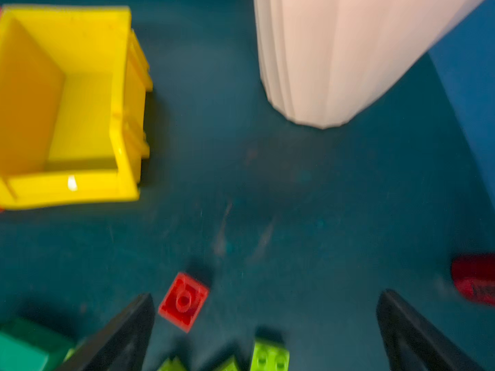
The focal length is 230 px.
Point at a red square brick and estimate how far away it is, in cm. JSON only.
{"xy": [183, 301], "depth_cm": 21.5}
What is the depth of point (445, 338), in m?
0.069
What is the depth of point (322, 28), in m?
0.171
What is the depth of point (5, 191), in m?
0.206
